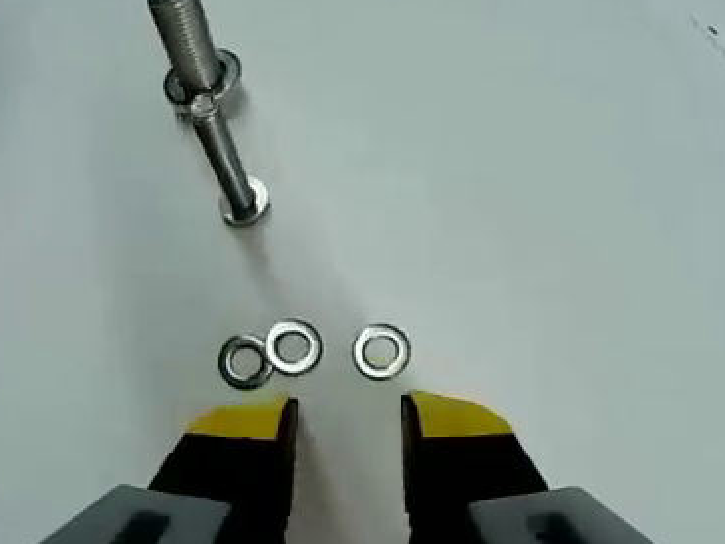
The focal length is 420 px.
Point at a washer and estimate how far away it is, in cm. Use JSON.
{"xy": [378, 332], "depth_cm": 14.0}
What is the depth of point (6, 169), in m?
0.180
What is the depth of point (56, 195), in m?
0.170
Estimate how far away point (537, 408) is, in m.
0.124
